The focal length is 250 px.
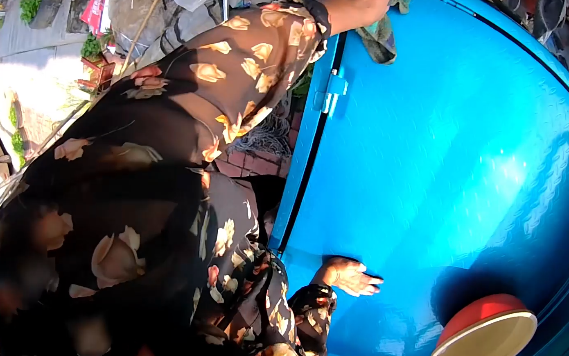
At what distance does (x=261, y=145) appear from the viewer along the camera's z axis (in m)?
1.221

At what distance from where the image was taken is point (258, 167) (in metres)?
1.320

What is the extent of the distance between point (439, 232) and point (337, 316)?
43.0 cm

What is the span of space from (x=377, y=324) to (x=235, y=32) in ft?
2.799

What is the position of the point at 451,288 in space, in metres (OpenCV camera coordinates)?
(0.479, 0.295, 0.541)

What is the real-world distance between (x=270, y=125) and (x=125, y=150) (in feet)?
3.564

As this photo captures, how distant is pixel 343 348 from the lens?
31.70 inches

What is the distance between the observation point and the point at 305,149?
56.4 centimetres

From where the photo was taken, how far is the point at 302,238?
0.657 meters

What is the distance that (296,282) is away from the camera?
0.712 m

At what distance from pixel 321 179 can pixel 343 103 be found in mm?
176

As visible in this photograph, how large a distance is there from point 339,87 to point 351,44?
93 mm

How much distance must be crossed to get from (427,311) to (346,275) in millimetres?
320

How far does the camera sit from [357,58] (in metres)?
0.428

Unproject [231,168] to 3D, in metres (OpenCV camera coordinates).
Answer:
(-0.298, -0.056, 1.414)

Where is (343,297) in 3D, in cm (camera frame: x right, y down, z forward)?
(18.6, 35.2, 68.0)

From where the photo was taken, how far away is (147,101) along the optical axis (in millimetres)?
135

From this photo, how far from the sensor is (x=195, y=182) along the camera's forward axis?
0.129 metres
